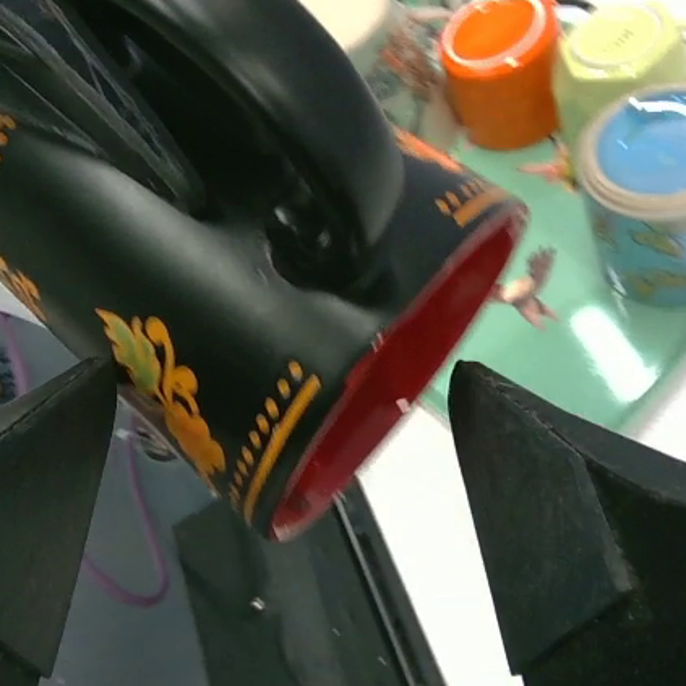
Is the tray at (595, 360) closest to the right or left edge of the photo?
right

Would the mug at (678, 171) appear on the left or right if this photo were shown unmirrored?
right

